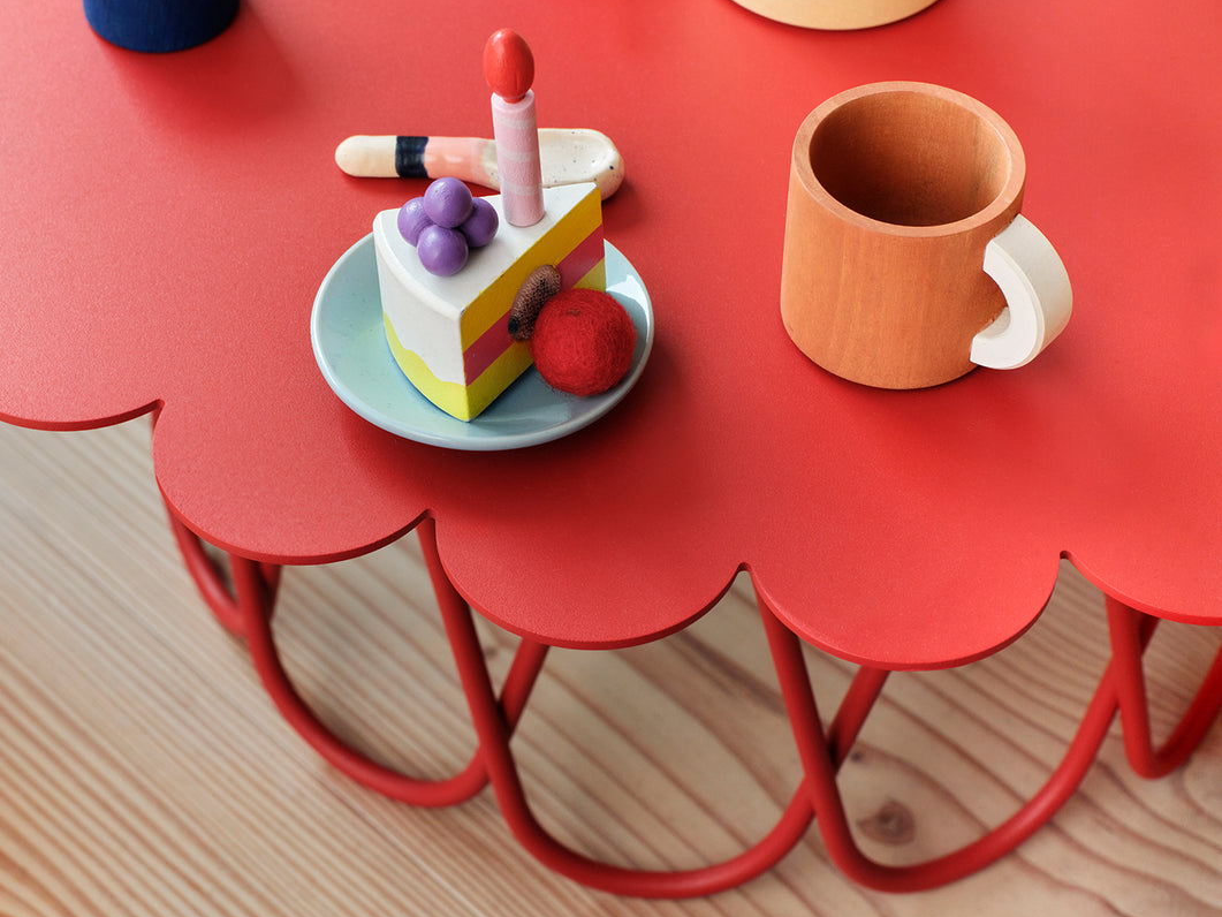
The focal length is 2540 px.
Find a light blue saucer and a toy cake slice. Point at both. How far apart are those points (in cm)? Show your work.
Light blue saucer: pixel (409, 408), depth: about 86.8 cm
Toy cake slice: pixel (480, 298), depth: about 83.4 cm
Gap across the image: about 4.2 cm
Depth gap = 86.8 - 83.4 = 3.4 cm
Total distance = sqrt(gap across the image^2 + depth gap^2) = sqrt(4.2^2 + 3.4^2) = 5.4 cm
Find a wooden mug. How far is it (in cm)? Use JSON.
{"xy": [915, 240], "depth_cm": 81.8}
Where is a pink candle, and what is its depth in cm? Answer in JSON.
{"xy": [515, 126], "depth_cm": 82.0}
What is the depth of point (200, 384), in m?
0.892
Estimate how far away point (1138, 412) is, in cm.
86.5
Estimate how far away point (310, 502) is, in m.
0.861
